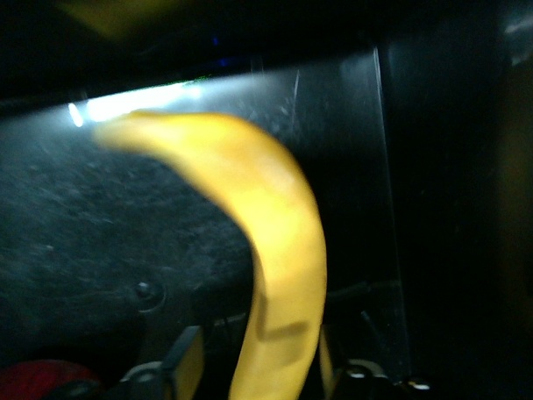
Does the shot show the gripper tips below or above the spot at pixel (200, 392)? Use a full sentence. In the shot, the gripper tips are above the spot at pixel (200, 392).
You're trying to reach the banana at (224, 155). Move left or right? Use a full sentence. In this image, the banana at (224, 155) sits on the gripper's left.
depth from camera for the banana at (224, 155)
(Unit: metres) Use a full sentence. The banana at (224, 155) has a depth from the camera of 0.138 m.
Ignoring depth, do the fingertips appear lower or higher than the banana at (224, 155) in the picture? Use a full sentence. The fingertips are lower in the picture.
